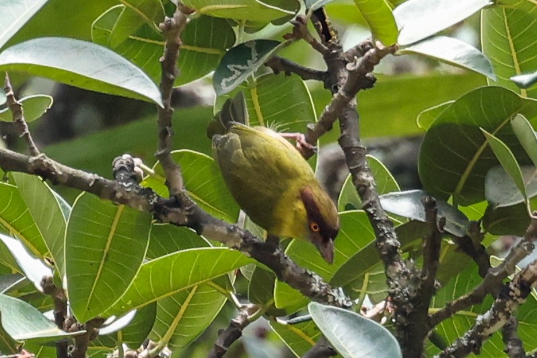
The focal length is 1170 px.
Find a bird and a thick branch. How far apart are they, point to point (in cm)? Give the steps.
Bird: pixel (272, 181), depth ~ 75.8 cm
Thick branch: pixel (166, 93), depth ~ 53.9 cm
Offset in the image plane ~ 6.4 cm
Depth offset = 75.8 - 53.9 = 21.9 cm
Straight-line distance = sqrt(offset in the image plane**2 + depth offset**2) = sqrt(6.4**2 + 21.9**2) = 22.8 cm
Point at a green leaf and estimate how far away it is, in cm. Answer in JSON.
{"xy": [177, 274], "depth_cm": 59.6}
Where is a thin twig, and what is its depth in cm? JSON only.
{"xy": [19, 117], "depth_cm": 55.6}
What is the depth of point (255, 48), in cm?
60.0
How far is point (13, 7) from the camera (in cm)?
56.3
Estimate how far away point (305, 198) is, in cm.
75.8
